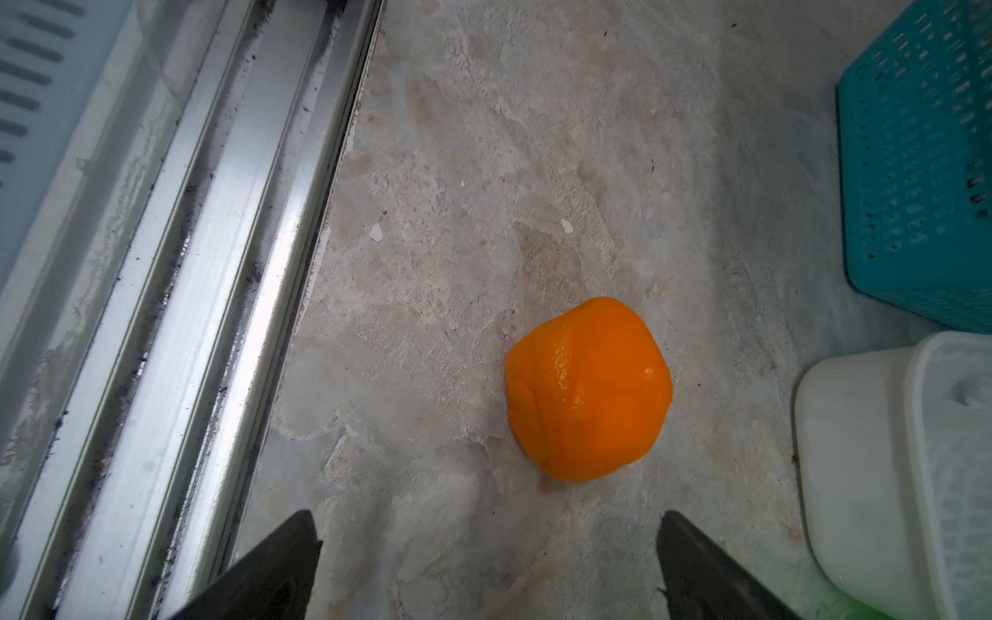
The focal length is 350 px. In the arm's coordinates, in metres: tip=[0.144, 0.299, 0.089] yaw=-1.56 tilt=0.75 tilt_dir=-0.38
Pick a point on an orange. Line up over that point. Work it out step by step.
Orange: at (587, 369)
Going straight down, the gripper lands at: (428, 476)
Offset right in the image ≈ 0.051 m
Offset up in the image ≈ 0.045 m
Image right, in the arm's axes = (cos(yaw), sin(yaw)) = (cos(-1.56), sin(-1.56)) = (0.011, -1.000)
Image up, in the arm's axes = (-sin(yaw), cos(yaw)) = (1.000, 0.011)
Move = offset right · image right + offset up · image up = 0.051 · (0.011, -1.000) + 0.045 · (1.000, 0.011) = (0.046, -0.051) m
Target = tip + move = (0.144, 0.299) + (0.046, -0.051) = (0.190, 0.248) m
Length of the move = √(0.046² + (-0.051)²) = 0.069 m
Lined up already (within 0.02 m)? 0.069 ≥ 0.02, so no
